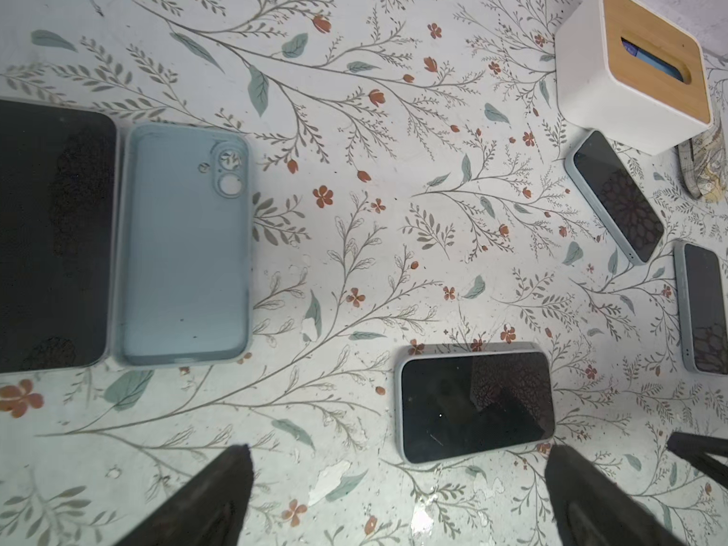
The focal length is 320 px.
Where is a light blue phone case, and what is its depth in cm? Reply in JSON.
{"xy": [181, 306], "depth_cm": 20.6}
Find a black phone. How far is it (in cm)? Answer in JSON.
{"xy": [699, 287], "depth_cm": 38.5}
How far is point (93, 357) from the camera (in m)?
0.182
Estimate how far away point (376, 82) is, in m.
0.285
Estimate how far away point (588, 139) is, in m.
0.355
